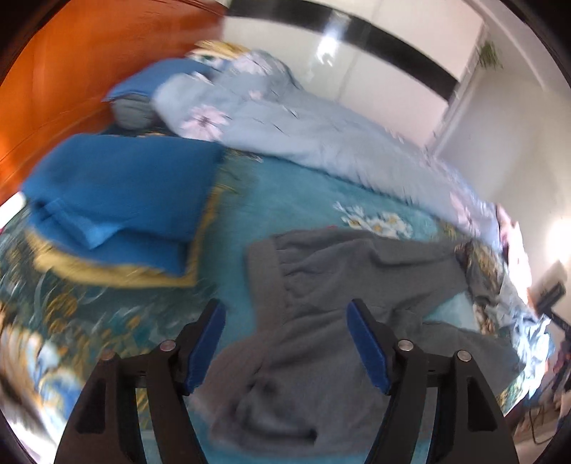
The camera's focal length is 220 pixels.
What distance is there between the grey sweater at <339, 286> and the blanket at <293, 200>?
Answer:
Roughly 21.5 centimetres.
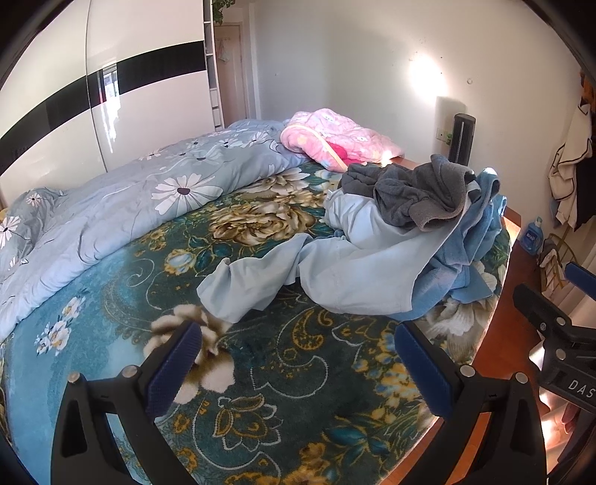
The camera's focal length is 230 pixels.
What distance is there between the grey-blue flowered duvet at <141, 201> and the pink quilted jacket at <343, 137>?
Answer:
Roughly 67.8 centimetres.
